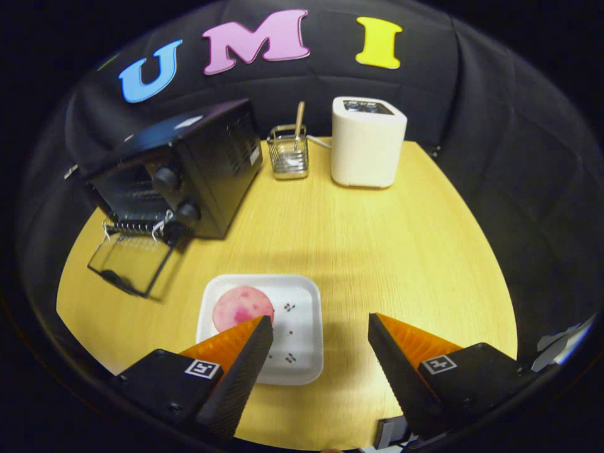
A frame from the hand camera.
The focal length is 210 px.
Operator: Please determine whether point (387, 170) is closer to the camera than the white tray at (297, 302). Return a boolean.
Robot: false
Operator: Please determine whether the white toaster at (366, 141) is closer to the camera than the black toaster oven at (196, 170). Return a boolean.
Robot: false
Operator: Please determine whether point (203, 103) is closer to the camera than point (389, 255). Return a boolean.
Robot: false
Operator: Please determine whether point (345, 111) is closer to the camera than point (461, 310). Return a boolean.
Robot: false
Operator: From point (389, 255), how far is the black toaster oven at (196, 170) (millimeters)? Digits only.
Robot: 295
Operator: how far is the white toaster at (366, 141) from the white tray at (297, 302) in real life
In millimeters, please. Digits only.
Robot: 287
